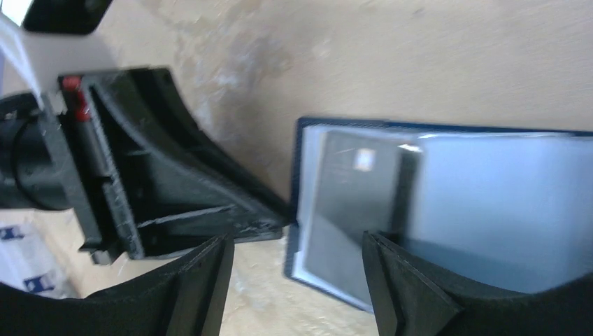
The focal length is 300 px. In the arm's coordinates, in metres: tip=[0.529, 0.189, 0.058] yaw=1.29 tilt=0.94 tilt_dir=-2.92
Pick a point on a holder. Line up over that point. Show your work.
Holder: at (447, 182)
Where the gripper would land: (332, 235)
Offset right in the image ≈ 0.064 m
Offset up in the image ≈ 0.031 m
Image right, in the arm's axes = (cos(yaw), sin(yaw)) = (cos(1.29), sin(1.29)) = (0.277, 0.961)
Image up, in the arm's axes = (-sin(yaw), cos(yaw)) = (-0.961, 0.277)
Move = offset right · image right + offset up · image up = 0.064 · (0.277, 0.961) + 0.031 · (-0.961, 0.277) = (-0.012, 0.070) m
Goal = tip + move = (0.529, 0.189) + (-0.012, 0.070) = (0.517, 0.259) m
Length of the move = √((-0.012)² + 0.070²) = 0.071 m
Lined up already (within 0.02 m)? 0.071 ≥ 0.02, so no
